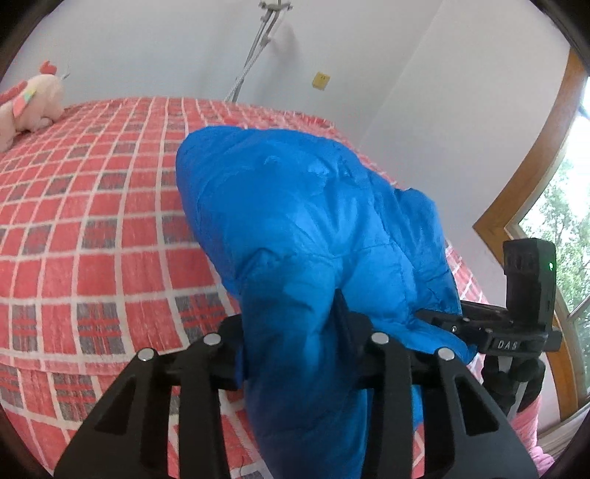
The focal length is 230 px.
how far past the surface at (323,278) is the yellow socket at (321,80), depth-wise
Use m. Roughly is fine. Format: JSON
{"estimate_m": 0.93}

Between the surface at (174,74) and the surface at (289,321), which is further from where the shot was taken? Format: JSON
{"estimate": "surface at (174,74)"}

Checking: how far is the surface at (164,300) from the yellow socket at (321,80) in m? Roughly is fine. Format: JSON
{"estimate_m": 1.33}

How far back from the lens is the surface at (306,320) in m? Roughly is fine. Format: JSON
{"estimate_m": 0.09}

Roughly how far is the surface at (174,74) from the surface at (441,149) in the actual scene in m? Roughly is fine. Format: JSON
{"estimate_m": 1.47}

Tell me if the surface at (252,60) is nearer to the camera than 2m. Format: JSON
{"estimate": true}

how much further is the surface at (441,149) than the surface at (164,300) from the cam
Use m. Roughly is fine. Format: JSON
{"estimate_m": 0.88}

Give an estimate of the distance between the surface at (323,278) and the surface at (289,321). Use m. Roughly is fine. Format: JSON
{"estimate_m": 0.03}

